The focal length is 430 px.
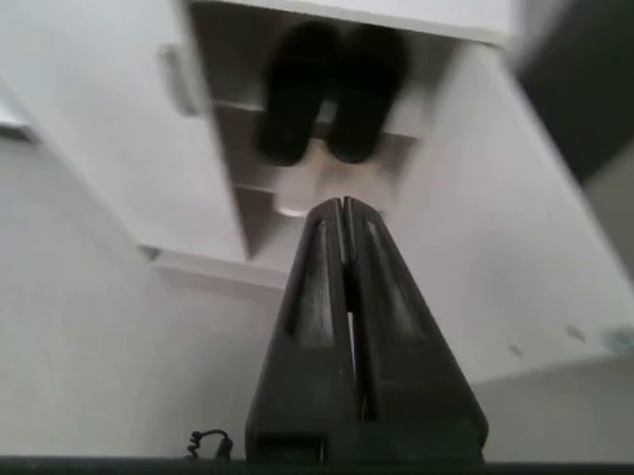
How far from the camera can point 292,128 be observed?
0.61 m

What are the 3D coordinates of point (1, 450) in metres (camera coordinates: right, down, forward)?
(-0.683, 0.463, 0.925)

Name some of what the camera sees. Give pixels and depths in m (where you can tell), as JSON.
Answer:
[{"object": "black slippers", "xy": [334, 86], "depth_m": 0.614}, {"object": "open door", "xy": [513, 251]}]

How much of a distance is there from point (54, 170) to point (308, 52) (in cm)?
93.9

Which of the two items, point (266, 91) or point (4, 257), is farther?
point (4, 257)

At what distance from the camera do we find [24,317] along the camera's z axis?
3.519 ft

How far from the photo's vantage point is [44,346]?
3.438 feet

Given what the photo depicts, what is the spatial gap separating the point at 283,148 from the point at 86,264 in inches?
31.07

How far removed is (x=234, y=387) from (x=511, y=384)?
666 mm

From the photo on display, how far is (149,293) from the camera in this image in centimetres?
109.1

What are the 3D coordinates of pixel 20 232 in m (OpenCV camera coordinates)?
(-0.810, -0.013, 1.165)

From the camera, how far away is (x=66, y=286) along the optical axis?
3.636ft

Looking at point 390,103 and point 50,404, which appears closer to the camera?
point 390,103

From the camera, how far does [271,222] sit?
103.9 cm

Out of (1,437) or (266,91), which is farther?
(1,437)

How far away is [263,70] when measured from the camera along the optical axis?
2.150ft

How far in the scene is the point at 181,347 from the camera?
105.3 centimetres

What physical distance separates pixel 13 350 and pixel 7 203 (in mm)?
418
